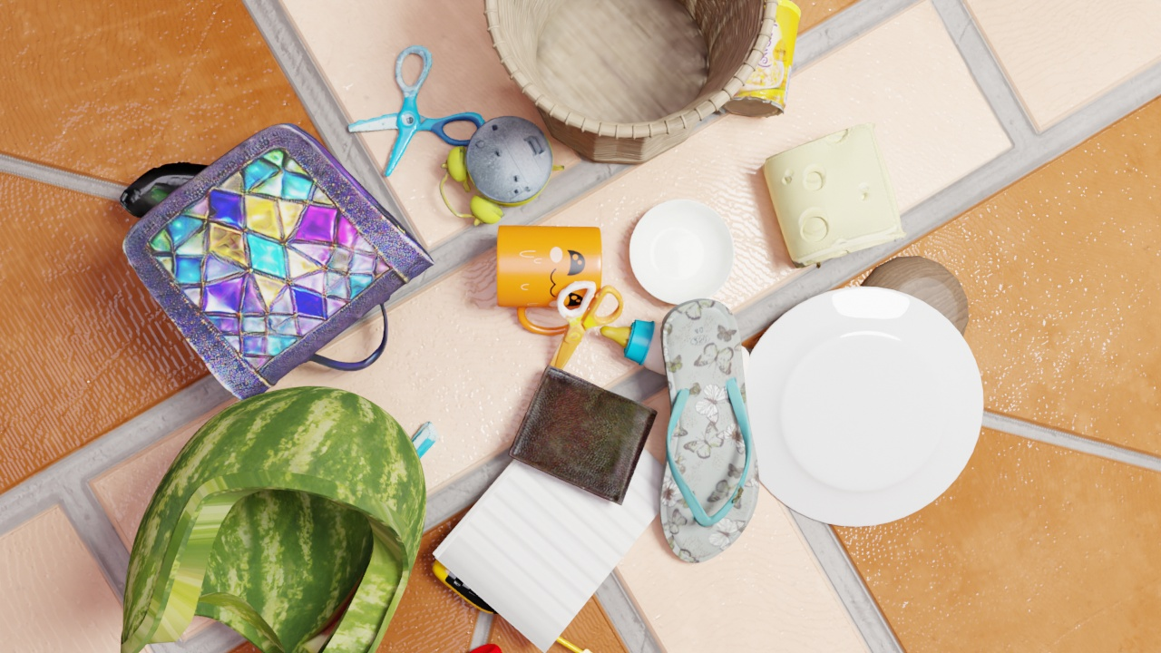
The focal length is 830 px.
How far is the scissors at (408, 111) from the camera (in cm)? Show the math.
Edge pixels: (397, 57), (466, 145)
Real size across the line of sight: about 11.1 cm
Apparent size = sqrt((466 - 397)^2 + (145 - 57)^2) = 112 px
Distance from the camera = focal length * real size / apparent size = 830 * 11.1 / 112 = 82.3 cm
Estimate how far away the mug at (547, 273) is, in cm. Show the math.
Edge pixels: (549, 226), (549, 335)
Real size across the line of sight: about 10.6 cm
Apparent size = 335 - 226 = 109 px
Distance from the camera = focal length * real size / apparent size = 830 * 10.6 / 109 = 80.7 cm
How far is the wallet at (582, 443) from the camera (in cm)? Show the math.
Edge pixels: (525, 413), (638, 461)
Real size across the line of sight: about 11.9 cm
Apparent size = sqrt((638 - 525)^2 + (461 - 413)^2) = 123 px
Distance from the camera = focal length * real size / apparent size = 830 * 11.9 / 123 = 80.3 cm
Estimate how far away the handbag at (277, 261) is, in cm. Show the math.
Edge pixels: (155, 169), (308, 361)
Real size across the line of sight: about 22.2 cm
Apparent size = sqrt((308 - 155)^2 + (361 - 169)^2) = 246 px
Distance from the camera = focal length * real size / apparent size = 830 * 22.2 / 246 = 74.9 cm
